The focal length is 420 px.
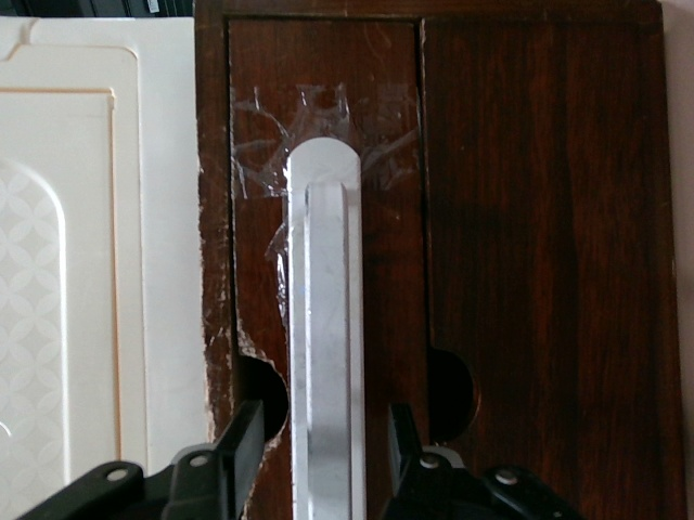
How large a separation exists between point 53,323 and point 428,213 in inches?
6.91

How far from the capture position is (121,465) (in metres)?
0.107

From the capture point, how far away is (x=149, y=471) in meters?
0.191

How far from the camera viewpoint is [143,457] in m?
0.191

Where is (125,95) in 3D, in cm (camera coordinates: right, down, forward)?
(-10.2, -7.7, 18.9)

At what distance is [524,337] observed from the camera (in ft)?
0.615

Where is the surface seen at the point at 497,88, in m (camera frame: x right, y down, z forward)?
(0.065, -0.079, 0.186)

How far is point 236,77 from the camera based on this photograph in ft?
0.581

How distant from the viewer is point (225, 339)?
178 mm

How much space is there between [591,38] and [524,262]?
0.351 feet

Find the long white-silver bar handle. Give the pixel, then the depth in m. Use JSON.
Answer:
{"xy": [323, 359], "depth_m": 0.155}

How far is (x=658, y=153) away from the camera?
0.191 metres

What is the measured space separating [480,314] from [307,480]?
0.101 metres

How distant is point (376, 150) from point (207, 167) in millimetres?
72

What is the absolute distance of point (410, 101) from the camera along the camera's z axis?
182 millimetres
